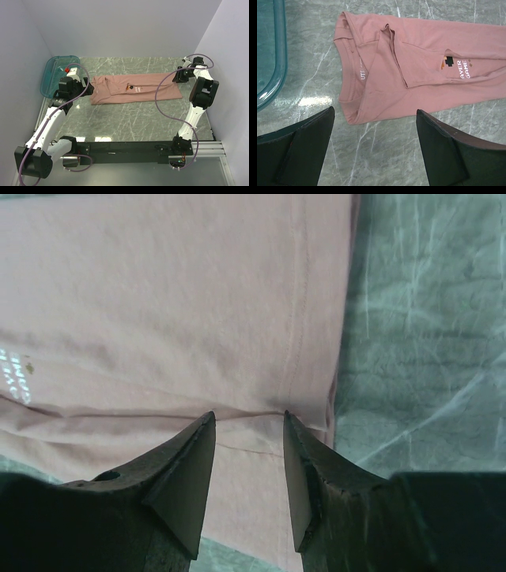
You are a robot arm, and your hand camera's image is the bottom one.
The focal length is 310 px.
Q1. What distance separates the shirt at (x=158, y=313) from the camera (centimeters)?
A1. It's about 19.4 cm away.

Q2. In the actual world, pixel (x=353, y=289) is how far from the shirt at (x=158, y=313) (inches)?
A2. Best guess: 4.7 in.

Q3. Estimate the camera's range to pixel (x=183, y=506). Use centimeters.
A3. The depth is 8.7 cm.

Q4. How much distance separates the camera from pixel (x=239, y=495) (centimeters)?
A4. Estimated at 21.8 cm.

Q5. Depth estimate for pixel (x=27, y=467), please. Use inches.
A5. 13.7 in from the camera.

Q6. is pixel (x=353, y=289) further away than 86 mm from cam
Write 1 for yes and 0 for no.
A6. 1

